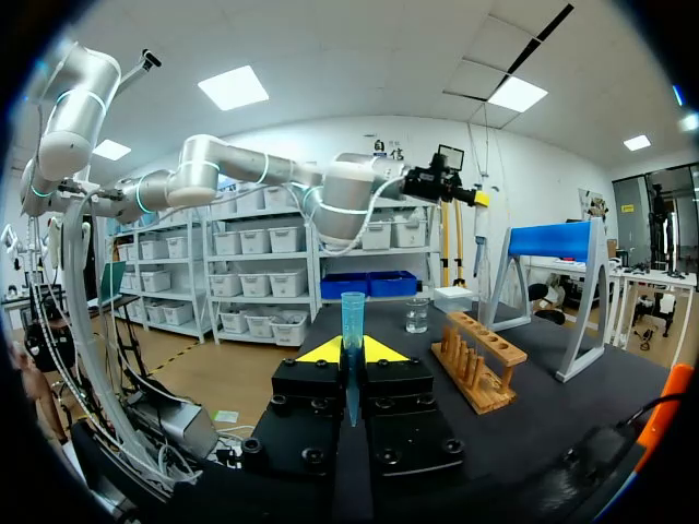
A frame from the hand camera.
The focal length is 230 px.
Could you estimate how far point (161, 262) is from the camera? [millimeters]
~2031 mm
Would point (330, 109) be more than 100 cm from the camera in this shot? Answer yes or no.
yes
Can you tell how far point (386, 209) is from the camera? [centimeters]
~221 cm
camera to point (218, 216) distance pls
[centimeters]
~204 cm
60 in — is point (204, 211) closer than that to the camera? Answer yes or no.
no
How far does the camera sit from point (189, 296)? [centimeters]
~207 cm
